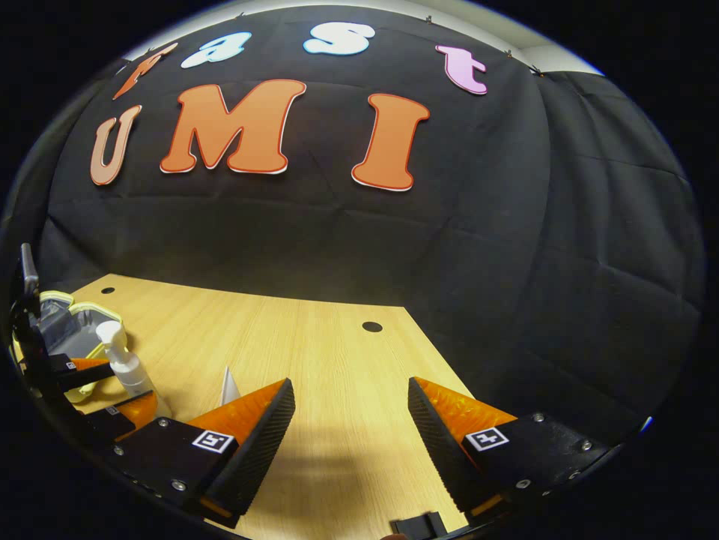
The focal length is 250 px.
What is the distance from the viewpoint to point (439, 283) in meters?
0.74

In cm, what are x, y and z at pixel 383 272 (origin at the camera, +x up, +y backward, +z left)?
(-0.8, -70.0, -7.1)

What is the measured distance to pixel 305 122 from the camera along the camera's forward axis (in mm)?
468

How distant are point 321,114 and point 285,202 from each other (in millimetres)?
273

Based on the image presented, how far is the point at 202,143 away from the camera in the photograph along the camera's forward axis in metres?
0.43

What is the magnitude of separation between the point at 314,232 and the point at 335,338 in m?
0.30

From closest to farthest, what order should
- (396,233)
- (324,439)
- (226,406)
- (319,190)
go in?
(226,406), (324,439), (319,190), (396,233)

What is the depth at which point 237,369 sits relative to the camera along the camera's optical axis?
36.3 centimetres

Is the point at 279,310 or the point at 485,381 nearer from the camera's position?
the point at 279,310

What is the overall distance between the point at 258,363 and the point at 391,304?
47.4cm

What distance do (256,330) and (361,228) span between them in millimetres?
389

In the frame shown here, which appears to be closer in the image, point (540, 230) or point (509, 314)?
point (540, 230)

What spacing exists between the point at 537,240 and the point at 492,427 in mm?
769

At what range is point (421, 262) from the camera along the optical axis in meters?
0.70

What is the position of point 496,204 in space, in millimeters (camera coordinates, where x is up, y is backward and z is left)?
(224, -617, -412)

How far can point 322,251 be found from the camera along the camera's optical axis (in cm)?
63.7

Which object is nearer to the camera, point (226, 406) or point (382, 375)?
point (226, 406)

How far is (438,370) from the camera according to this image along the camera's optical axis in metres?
0.46

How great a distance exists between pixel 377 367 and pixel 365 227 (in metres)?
0.39

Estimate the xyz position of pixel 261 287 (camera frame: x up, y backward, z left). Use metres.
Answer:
(-0.057, -0.658, 0.285)

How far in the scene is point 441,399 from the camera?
0.11 meters

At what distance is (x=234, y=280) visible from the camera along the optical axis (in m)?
0.63

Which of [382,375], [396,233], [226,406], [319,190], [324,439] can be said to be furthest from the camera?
[396,233]
